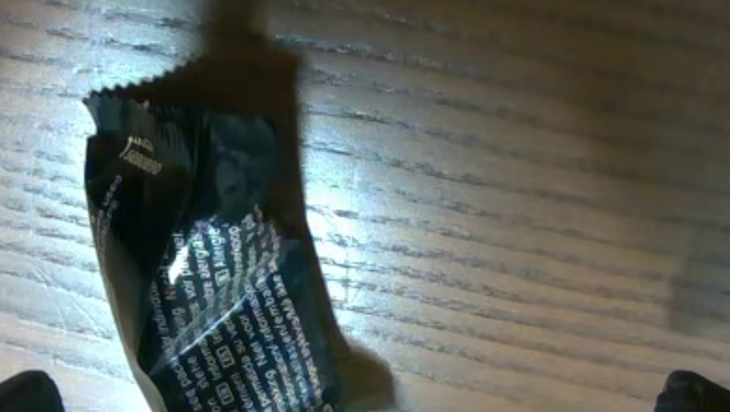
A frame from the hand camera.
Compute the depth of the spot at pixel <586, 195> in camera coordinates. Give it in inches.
About 3.8 inches.
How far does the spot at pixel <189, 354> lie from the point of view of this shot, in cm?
Looks like 9.3 centimeters.
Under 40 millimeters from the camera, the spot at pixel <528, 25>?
No
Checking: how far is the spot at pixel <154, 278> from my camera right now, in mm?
Approximately 85 millimeters.
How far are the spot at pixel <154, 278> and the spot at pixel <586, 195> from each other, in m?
They're about 0.067 meters apart.
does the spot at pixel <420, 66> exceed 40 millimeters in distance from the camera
Yes
